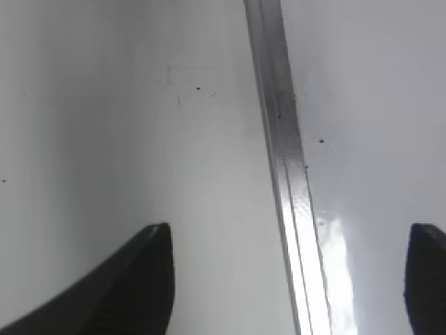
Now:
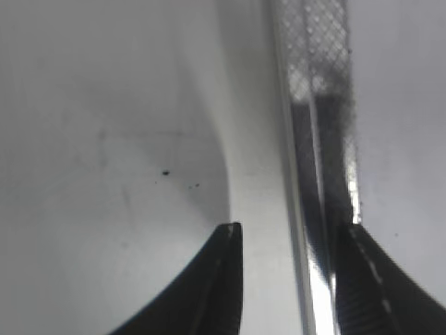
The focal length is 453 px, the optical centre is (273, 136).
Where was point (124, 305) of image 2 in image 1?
[173, 163]
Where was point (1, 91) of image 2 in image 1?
[126, 45]
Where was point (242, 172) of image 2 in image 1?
[236, 87]
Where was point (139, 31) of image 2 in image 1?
[189, 17]
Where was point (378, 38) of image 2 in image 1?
[296, 16]
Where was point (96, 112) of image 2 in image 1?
[167, 55]
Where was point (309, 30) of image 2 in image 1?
[264, 11]
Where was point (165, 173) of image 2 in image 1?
[198, 88]
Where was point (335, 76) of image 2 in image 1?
[277, 32]
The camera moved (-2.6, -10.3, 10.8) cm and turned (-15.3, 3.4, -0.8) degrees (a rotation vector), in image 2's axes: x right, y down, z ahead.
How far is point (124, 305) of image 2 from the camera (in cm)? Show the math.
Match in image 1: (173, 163)
Lens distortion: small
Corrected for the turn = (173, 163) rotated by (15.3, -3.4, 0.8) degrees = (142, 38)
Disparity in y = 38 - 305 = -267 px
Pixels from centre = 38 - 136 = -98 px
Depth = (focal length * move down - pixels from centre * move ahead) / disparity = (453 * (-10.3) - (-98) * 10.8) / (-267) = (-4665.9 - (-1058.4)) / (-267) = -3607.5 / (-267) = 13.5 cm
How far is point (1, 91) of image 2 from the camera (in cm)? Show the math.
Match in image 1: (126, 45)
Lens distortion: small
Corrected for the turn = (126, 45) rotated by (15.3, -3.4, 0.8) degrees = (82, -98)
Disparity in y = -98 - 91 = -189 px
Pixels from centre = -98 - 136 = -234 px
Depth = (focal length * move down - pixels from centre * move ahead) / disparity = (453 * (-10.3) - (-234) * 10.8) / (-189) = (-4665.9 - (-2527.2)) / (-189) = -2138.7 / (-189) = 11.3 cm
